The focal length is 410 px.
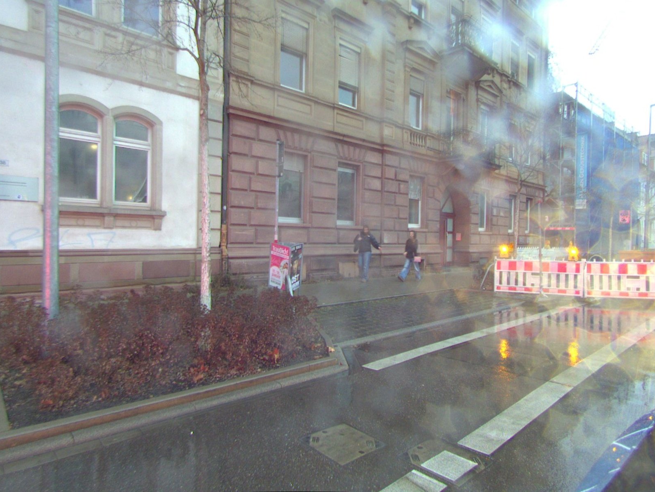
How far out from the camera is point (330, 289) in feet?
33.8

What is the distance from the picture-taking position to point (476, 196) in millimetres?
18372

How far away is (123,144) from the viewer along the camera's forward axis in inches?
333

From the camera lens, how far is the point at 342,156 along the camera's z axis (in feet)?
41.8

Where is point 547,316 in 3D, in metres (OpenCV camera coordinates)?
(5.92, 1.83, 11.44)

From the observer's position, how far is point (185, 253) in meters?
9.27

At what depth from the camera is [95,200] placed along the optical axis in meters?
8.13

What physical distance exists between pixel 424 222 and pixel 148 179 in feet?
34.6

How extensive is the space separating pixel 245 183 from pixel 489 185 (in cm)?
1323

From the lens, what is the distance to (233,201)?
10004mm

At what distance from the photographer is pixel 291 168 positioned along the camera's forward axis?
1156 centimetres

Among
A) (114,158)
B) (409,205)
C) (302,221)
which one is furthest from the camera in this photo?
(409,205)

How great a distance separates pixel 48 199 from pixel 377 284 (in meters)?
8.15

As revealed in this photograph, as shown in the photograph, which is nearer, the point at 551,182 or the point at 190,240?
the point at 190,240

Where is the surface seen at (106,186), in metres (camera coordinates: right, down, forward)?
(-4.55, -1.18, 8.06)

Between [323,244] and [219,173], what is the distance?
389cm

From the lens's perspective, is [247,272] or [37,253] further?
[247,272]

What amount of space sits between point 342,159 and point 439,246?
6025mm

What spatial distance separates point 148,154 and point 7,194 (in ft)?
9.17

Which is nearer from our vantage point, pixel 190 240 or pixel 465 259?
pixel 190 240

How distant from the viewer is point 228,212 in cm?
996

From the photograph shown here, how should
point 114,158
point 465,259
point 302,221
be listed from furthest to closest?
point 465,259 > point 302,221 > point 114,158

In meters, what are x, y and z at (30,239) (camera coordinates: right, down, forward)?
(-5.43, -0.12, 7.08)
